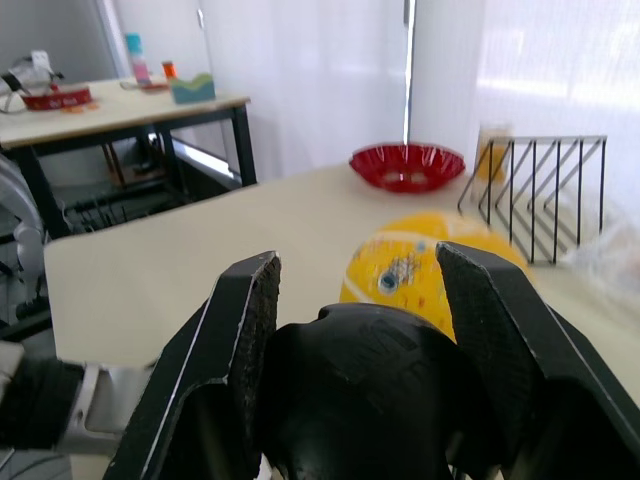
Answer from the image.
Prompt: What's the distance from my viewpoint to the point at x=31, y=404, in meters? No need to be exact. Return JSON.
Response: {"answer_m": 0.26}

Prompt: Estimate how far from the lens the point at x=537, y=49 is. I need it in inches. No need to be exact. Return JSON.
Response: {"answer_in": 30}

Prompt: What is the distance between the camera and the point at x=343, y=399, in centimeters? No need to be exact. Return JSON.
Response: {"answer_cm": 6}

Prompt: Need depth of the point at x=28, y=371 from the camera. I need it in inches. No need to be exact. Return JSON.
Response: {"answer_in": 10}

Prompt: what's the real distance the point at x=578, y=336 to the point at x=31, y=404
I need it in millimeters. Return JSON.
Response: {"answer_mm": 315}

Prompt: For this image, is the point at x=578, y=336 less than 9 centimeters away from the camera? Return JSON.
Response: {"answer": true}

